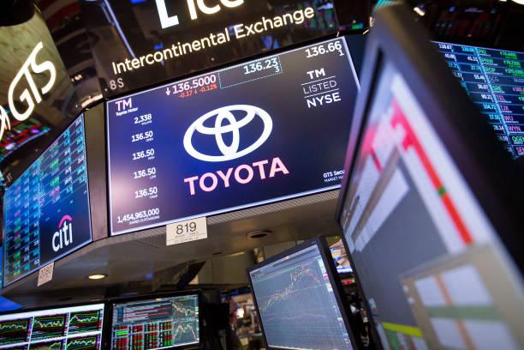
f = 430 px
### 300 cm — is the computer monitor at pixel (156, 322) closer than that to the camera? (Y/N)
Y

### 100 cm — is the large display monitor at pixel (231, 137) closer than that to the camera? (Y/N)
N

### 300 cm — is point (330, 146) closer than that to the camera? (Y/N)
Y

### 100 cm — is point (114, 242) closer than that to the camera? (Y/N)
N

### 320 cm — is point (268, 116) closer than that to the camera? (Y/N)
Y

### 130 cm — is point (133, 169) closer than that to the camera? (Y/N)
N

